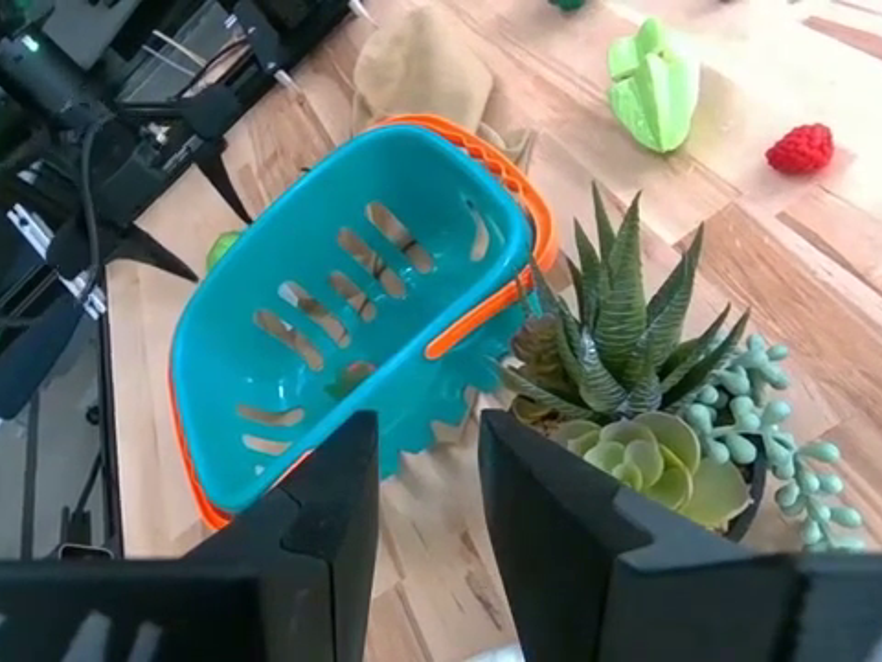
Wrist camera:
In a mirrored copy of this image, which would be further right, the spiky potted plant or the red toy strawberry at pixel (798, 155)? The spiky potted plant.
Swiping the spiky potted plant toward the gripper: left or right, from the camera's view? Left.
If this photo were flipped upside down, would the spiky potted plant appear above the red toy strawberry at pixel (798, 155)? Yes.
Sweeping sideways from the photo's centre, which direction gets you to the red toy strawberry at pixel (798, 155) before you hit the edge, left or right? Right.
